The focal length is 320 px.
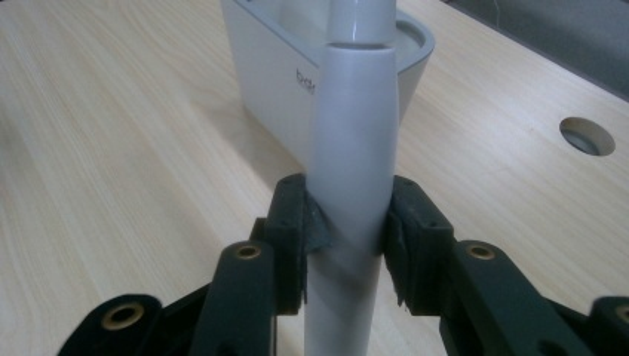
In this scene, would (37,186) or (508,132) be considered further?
(508,132)

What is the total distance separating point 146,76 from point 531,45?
74.96 inches

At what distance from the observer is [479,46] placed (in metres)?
0.38

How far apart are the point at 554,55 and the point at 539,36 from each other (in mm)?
154

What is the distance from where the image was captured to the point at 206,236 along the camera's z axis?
0.23 meters

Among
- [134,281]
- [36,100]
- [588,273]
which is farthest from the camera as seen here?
[36,100]

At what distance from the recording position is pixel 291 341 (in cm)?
20.1

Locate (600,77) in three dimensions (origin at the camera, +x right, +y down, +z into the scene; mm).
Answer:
(1350, -472, 1512)

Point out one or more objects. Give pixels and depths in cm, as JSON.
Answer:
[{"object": "white handle", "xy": [353, 149], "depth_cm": 8.1}]

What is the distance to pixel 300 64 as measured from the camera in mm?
181

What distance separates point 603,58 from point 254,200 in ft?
6.85

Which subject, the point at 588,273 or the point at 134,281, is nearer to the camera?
the point at 134,281

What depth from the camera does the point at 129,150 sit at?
0.27 metres

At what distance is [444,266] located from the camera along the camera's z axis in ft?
0.24

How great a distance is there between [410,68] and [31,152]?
30.4 centimetres

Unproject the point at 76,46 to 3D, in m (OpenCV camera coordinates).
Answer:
(-0.253, -0.140, 0.341)

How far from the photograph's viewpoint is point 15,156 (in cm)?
26.3

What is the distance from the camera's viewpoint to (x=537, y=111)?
327mm
